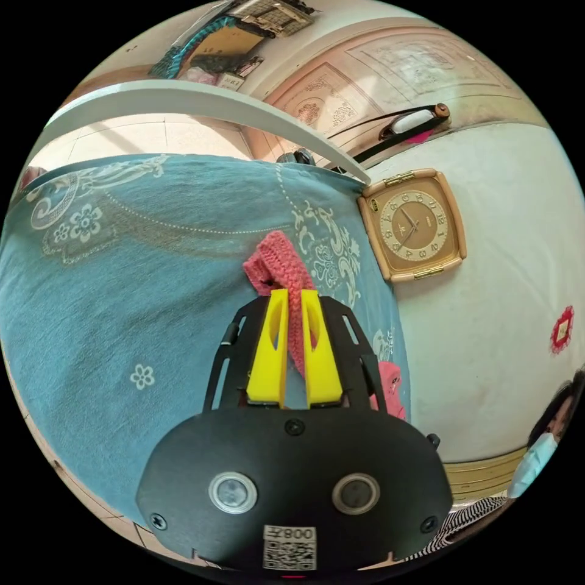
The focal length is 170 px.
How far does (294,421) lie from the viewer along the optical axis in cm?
4.9

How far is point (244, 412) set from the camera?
0.051 m

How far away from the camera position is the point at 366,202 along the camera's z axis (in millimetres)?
575

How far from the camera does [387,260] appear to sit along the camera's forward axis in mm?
632

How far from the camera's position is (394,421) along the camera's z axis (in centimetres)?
4.6
